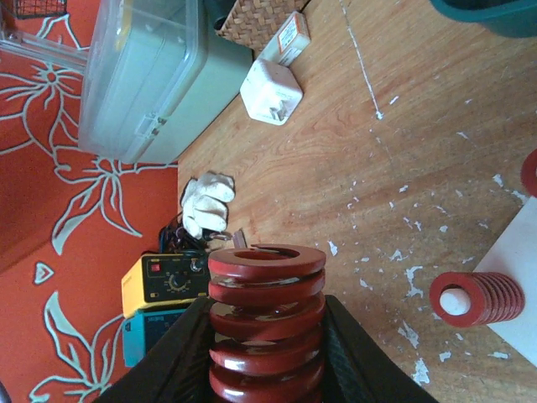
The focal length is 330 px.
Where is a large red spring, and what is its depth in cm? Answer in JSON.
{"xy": [267, 312], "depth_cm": 7.6}
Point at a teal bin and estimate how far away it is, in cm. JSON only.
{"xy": [512, 18], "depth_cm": 18.2}
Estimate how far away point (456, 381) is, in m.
0.23
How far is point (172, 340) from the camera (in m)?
0.07
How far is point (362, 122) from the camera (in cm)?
33.1
